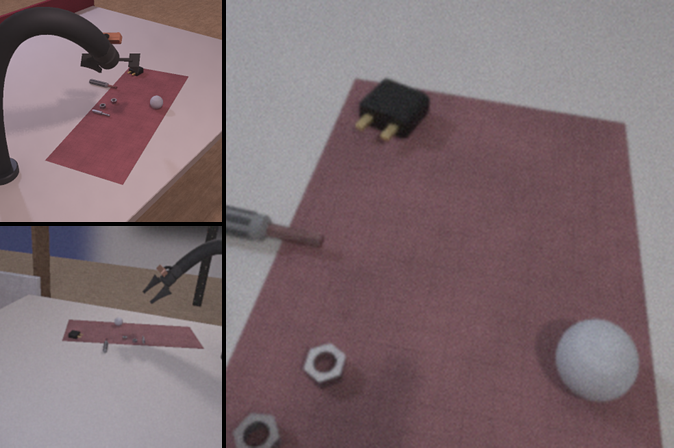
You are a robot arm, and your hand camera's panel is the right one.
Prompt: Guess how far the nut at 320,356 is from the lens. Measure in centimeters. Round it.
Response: Approximately 29 cm.

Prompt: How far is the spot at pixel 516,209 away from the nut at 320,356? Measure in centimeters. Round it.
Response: Approximately 17 cm.

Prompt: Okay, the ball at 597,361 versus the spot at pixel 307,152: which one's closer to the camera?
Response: The ball at 597,361 is nearer.

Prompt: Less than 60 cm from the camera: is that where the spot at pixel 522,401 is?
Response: yes

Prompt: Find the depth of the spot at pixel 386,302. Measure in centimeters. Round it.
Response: Looks like 33 cm.

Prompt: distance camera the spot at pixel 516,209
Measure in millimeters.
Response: I'd estimate 385 mm.

